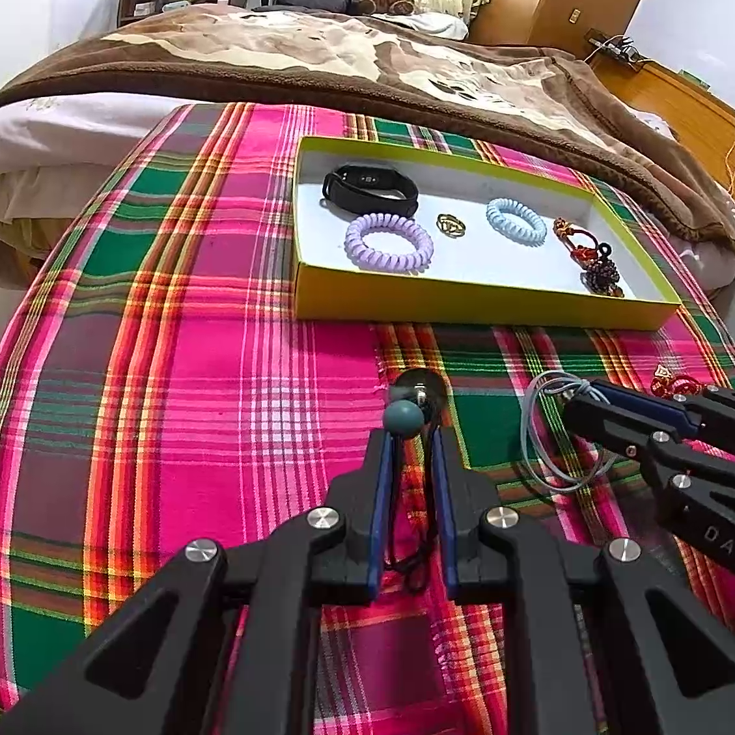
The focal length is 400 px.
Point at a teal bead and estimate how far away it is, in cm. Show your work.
Position in the image: (403, 418)
Edge pixels: (383, 418), (424, 418)
Span in pixels = 424 − 383 = 41 px
True span ≈ 1.3 cm
Depth = focal length × true span / span in pixels = 400 × 1.3 / 41 = 12.7 cm
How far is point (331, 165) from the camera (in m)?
0.271
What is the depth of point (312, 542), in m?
0.071
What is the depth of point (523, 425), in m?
0.183
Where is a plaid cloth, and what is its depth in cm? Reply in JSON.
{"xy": [157, 404], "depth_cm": 13.8}
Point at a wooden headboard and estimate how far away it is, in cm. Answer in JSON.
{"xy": [703, 131], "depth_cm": 110.4}
